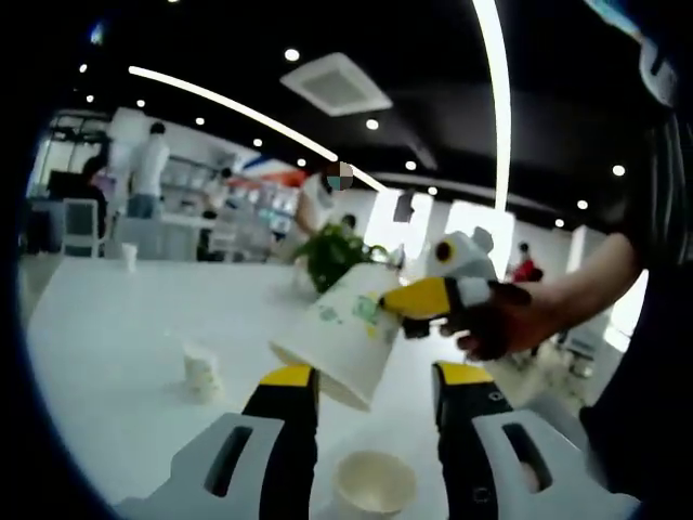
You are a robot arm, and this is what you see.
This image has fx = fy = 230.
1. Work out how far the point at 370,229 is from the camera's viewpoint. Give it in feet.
19.7 feet
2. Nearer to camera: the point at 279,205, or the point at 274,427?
The point at 274,427
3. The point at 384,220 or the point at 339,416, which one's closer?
The point at 339,416
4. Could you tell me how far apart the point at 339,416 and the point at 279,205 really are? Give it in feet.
18.0 feet
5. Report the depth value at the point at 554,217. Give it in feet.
12.7 feet
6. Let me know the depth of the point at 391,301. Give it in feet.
0.5 feet
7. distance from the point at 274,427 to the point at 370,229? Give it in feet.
19.8 feet
